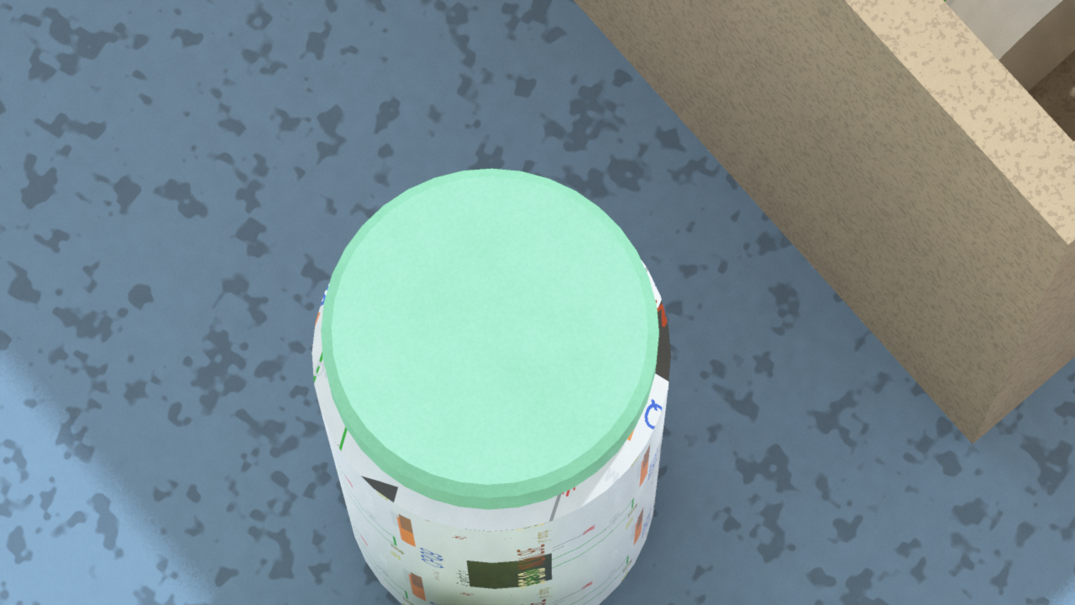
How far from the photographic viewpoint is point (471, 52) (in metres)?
0.897

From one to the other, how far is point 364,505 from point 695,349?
0.423 ft

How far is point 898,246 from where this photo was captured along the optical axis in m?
0.811

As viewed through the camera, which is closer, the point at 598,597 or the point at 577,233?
the point at 577,233

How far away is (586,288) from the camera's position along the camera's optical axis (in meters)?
0.729

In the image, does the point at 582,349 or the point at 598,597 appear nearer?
the point at 582,349

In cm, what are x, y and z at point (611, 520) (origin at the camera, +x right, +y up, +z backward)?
(1.4, -4.1, -77.7)

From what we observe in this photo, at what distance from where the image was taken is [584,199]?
73.5 cm

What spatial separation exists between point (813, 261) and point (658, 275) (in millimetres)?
34

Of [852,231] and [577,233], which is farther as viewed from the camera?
[852,231]

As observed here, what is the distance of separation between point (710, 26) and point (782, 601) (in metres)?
0.131

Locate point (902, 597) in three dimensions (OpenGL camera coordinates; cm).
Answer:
(7.7, -6.2, -86.8)

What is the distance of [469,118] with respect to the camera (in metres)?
0.893

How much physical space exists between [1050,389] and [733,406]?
6.8 cm

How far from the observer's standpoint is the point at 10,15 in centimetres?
89.9

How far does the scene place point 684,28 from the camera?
833 millimetres

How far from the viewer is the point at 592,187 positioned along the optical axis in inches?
35.01

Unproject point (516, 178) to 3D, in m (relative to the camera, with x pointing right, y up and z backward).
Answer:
(-0.004, 0.022, -0.734)

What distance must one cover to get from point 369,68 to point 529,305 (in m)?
0.178

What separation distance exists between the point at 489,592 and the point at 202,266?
4.78 inches

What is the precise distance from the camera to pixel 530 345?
2.385 ft
